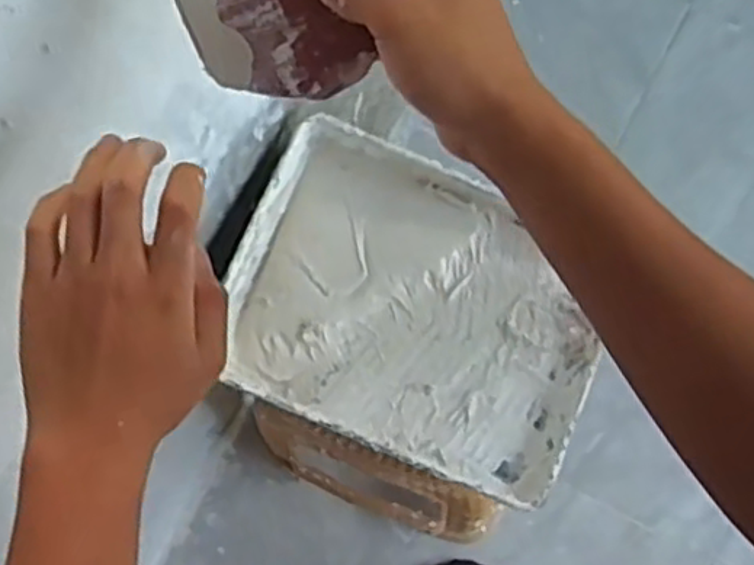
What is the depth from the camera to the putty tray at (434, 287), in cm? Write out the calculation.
Opposite edges: (241, 237), (588, 391)
Physical span across the line of sight ~ 37.2 cm
Span in pixels = sqrt((588 - 241)**2 + (391 - 237)**2) = 380 px
Focal length ~ 880 px
Depth = focal length * physical span / span in pixels = 880 * 37.2 / 380 = 86.1 cm
